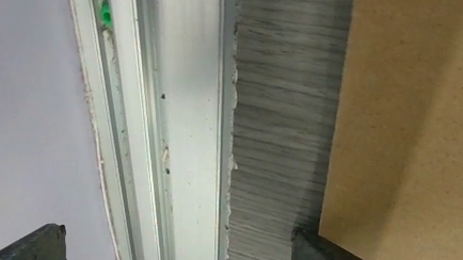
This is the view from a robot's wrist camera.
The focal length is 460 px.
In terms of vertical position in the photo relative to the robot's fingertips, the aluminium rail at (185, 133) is further up.
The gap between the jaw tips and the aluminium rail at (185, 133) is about 39 millimetres.
